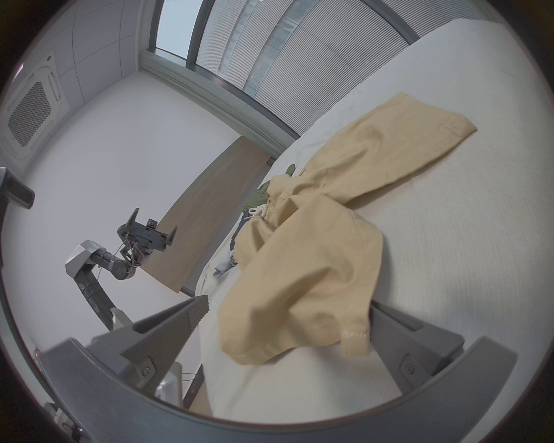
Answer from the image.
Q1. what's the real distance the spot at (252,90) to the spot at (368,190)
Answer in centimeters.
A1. 179.3 centimeters

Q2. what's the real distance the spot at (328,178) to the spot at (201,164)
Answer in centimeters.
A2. 133.3 centimeters

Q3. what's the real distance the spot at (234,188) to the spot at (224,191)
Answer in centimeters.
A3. 8.9 centimeters

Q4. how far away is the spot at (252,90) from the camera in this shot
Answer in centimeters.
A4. 126.2 centimeters

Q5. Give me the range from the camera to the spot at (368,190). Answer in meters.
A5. 0.149 meters

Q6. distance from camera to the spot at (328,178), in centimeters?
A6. 21.5 centimeters

